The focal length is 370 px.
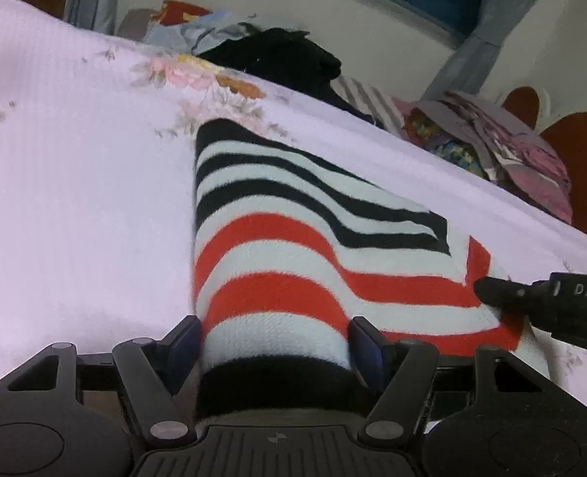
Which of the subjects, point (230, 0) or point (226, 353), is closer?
point (226, 353)

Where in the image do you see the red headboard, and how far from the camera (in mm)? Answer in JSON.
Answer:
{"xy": [586, 152], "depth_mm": 1207}

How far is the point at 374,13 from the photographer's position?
1.47 m

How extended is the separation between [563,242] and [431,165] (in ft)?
1.02

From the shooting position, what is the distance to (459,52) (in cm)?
158.6

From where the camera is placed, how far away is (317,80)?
1040mm

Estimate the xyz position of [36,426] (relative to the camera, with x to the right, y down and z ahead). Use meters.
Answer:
(-0.050, 0.037, 0.052)

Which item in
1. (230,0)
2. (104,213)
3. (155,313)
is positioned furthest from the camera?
(230,0)

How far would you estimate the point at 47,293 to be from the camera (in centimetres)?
14.3

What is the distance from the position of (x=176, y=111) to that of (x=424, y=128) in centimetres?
124.8

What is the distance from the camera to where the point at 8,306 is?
0.419 feet

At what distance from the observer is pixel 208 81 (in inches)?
13.66

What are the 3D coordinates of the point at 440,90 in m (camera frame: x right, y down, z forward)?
(0.763, -0.762, 1.688)

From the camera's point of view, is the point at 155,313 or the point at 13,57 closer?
the point at 155,313

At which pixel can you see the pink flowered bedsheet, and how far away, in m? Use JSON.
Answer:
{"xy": [46, 216], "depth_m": 0.168}

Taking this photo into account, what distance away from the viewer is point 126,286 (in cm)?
16.7

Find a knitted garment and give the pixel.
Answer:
(278, 251)

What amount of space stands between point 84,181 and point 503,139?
123.1 cm

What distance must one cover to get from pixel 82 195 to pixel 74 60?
0.18 m

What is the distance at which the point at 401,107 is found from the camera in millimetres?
1546
